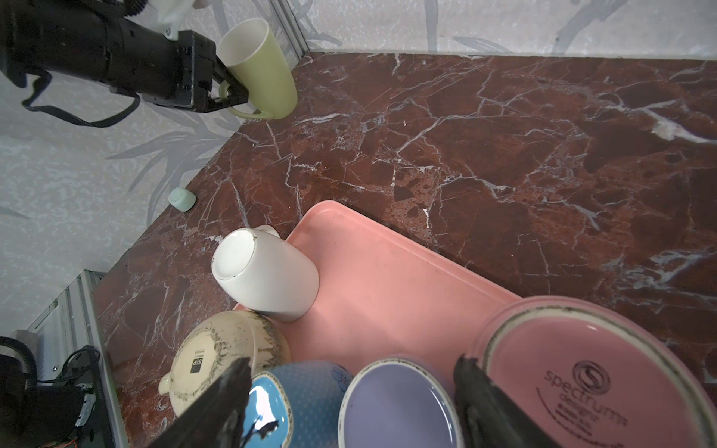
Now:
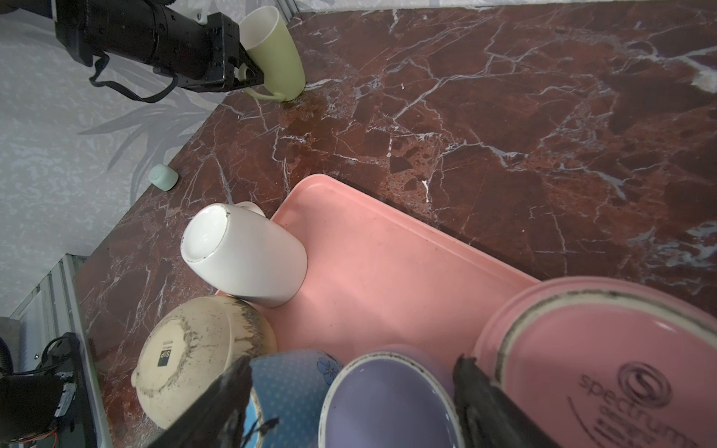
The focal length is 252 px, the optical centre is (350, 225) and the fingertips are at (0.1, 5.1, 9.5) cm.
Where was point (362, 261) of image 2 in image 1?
[369, 280]
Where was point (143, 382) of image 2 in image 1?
[177, 387]
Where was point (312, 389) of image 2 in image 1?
[329, 393]
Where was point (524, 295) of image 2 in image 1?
[505, 309]
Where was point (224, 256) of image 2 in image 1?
[251, 275]
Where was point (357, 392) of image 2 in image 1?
[371, 393]
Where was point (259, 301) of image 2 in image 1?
[276, 316]
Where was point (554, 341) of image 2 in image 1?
[526, 345]
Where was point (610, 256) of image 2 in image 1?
[586, 279]
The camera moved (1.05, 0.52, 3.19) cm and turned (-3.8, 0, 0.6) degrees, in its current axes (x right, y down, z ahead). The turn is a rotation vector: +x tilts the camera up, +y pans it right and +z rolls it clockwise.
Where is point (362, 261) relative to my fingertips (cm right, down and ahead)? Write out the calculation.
In image 1: (369, 280)
Lens distortion: small
With the camera's turn undone = (369, 280) rotated by (3.8, 0, -0.6) degrees = (369, 263)
Shift in x = 369 − 362 = 7 px, too small to triangulate
Estimated depth ≈ 26.2 cm
Right of the camera ≈ 1.2 cm
Down from the camera ≈ 3.4 cm
Offset = (right, down, depth) − fingertips = (1.2, 3.4, 26.2) − (0.1, 5.1, 9.5) = (1.1, -1.7, 16.7) cm
Is that point where the fingertips would close? no
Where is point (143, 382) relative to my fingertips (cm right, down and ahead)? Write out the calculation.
In image 1: (177, 387)
Lens distortion: small
With the camera's turn undone = (177, 387) rotated by (3.8, 0, -0.6) degrees = (185, 366)
Shift in x = 185 − 143 = 42 px
Pixels from centre = 185 − 350 = -165 px
Depth = (focal length × move right − pixels from centre × move ahead) ÷ shift = (252 × 1.05 − (-165) × 3.19) ÷ 42 = (264.6 − (-526.35)) ÷ 42 = 790.95 ÷ 42 = 18.8 cm
Right of the camera ≈ -15.5 cm
Down from the camera ≈ 11.0 cm
Offset = (right, down, depth) − fingertips = (-15.5, 11.0, 18.8) − (0.1, 5.1, 9.5) = (-15.6, 5.9, 9.3) cm
Is that point where the fingertips would close? no
